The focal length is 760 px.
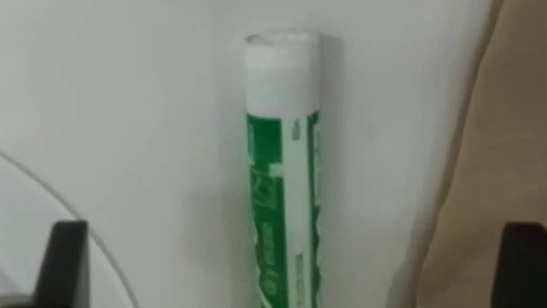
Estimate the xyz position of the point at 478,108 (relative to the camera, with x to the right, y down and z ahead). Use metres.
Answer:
(0.053, -0.012, 0.214)

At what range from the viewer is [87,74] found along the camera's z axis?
7.38 inches

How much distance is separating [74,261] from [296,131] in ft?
0.247

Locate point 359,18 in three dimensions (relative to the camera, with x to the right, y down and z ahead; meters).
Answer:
(0.021, -0.035, 0.200)

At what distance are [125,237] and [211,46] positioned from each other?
0.186ft

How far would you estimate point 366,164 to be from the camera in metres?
0.214

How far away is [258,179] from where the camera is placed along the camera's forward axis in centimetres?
19.5

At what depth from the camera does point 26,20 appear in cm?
18.0

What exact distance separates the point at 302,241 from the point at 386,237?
0.033m

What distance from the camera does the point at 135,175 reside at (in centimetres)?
19.8

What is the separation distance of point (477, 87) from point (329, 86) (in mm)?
39

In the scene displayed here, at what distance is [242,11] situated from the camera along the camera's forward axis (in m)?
0.192

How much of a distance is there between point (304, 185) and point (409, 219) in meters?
0.041

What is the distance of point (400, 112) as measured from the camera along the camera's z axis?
212 mm

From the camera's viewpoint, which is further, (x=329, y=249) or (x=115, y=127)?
(x=329, y=249)

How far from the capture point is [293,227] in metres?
0.198

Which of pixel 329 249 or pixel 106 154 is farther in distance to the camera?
pixel 329 249

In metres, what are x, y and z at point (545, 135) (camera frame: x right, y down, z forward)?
(0.072, -0.005, 0.221)

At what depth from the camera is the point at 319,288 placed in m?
0.209
